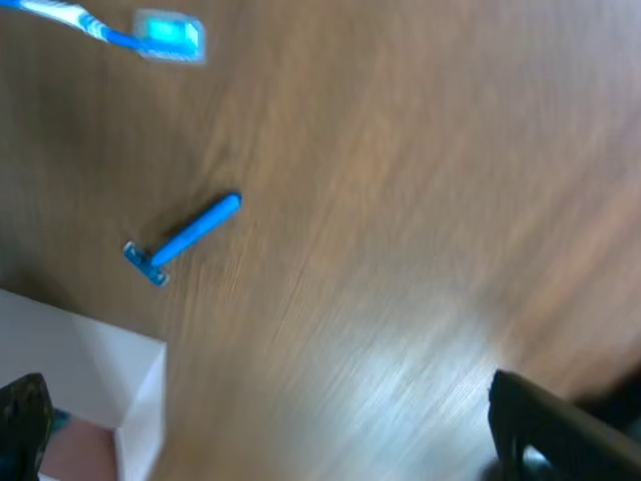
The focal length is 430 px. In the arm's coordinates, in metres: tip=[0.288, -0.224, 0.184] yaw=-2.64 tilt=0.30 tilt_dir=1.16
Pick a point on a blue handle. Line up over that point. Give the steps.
Blue handle: at (218, 214)
Going straight down, the gripper lands at: (344, 111)
Offset right in the image ≈ -0.077 m
Offset up in the image ≈ -0.076 m
Image right, in the arm's axes = (cos(yaw), sin(yaw)) = (cos(-2.64), sin(-2.64)) = (-0.877, -0.481)
Image up, in the arm's axes = (-sin(yaw), cos(yaw)) = (0.481, -0.877)
Move = offset right × image right + offset up × image up = -0.077 × (-0.877, -0.481) + (-0.076) × (0.481, -0.877) = (0.031, 0.104) m
Target = tip + move = (0.288, -0.224) + (0.031, 0.104) = (0.319, -0.120) m
Length of the move = √(0.031² + 0.104²) = 0.109 m
Lined up before the move (within 0.02 m)? 0.109 ≥ 0.02, so no
